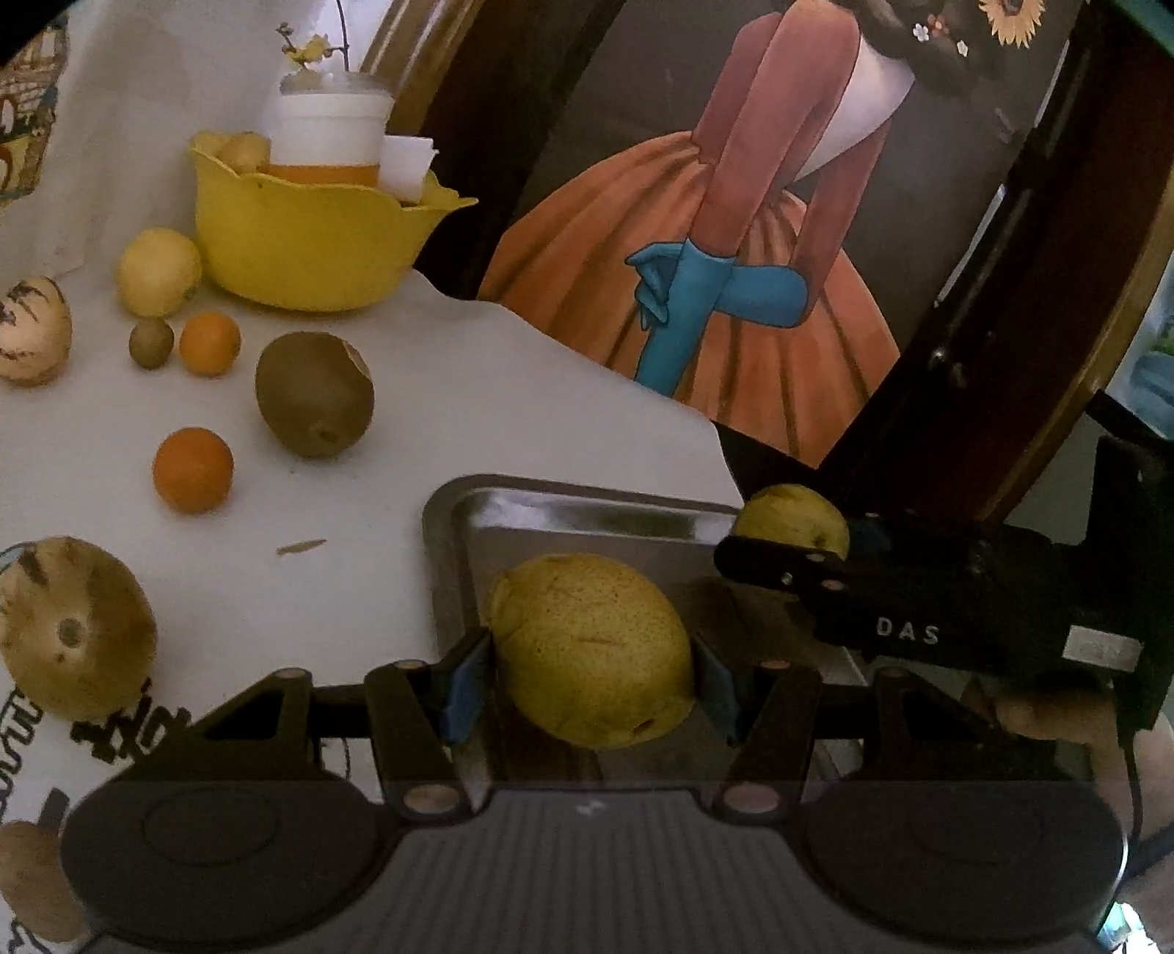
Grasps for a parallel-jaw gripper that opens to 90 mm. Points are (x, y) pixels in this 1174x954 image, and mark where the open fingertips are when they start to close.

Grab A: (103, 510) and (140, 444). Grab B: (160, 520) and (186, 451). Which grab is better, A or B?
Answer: B

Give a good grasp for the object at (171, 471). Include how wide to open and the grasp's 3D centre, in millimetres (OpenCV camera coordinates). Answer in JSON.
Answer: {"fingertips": [[154, 437], [245, 545]], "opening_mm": 74, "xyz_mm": [-152, -8, 167]}

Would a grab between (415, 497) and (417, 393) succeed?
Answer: No

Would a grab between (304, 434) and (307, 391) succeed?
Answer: No

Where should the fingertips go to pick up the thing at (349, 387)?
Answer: [[222, 386], [396, 443]]

